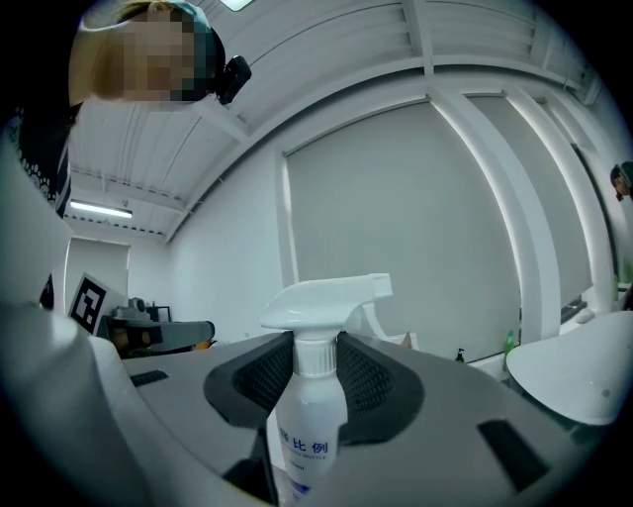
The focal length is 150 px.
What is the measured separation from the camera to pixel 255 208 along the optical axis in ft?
4.240

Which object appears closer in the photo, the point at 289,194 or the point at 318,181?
the point at 318,181

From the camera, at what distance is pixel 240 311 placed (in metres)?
1.211

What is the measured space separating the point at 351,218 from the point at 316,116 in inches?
43.82

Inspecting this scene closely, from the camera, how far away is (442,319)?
28.49 inches

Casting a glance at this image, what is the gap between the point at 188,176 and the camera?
1.629 meters

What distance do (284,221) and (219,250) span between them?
2.956 ft

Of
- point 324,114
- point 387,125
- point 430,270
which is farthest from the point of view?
point 324,114

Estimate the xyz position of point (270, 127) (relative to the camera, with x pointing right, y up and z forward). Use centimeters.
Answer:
(-48.7, 130.4, 123.1)

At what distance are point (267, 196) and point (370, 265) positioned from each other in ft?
3.381

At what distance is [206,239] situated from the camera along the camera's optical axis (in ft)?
5.612

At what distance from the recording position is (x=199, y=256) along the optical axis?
175.5 centimetres

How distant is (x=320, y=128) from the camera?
4.103 ft

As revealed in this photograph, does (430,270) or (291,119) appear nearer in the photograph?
(430,270)

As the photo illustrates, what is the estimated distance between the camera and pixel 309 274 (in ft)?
3.816

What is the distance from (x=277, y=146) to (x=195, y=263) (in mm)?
1915

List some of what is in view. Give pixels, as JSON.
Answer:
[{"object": "spray bottle", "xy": [310, 421]}]

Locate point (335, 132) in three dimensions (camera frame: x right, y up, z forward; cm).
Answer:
(18.1, 122.1, 125.2)
